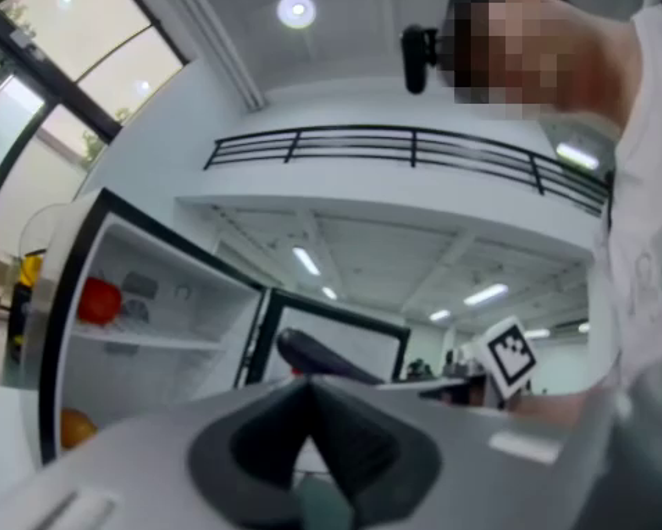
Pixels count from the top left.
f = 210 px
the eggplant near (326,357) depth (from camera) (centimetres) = 23
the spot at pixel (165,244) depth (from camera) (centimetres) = 24
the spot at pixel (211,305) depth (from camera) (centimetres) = 50
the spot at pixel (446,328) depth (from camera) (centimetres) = 612
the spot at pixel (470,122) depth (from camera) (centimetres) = 241
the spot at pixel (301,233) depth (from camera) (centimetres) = 345
